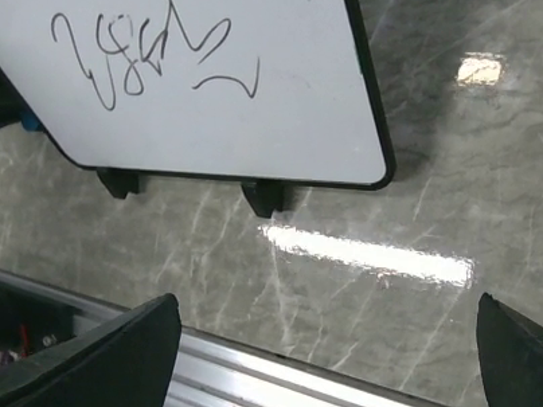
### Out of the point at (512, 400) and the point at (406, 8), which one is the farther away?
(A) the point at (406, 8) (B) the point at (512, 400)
A

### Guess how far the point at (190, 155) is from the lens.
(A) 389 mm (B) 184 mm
A

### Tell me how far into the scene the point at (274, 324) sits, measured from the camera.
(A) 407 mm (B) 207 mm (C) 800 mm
A

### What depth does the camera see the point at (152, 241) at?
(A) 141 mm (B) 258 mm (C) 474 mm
C

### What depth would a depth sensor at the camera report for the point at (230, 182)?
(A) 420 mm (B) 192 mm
A

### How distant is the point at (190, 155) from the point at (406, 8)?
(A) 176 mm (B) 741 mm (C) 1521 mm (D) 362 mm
A

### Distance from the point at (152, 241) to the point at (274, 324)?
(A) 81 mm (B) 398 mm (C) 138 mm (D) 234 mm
C

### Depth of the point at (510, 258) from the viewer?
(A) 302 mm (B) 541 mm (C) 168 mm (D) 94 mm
A

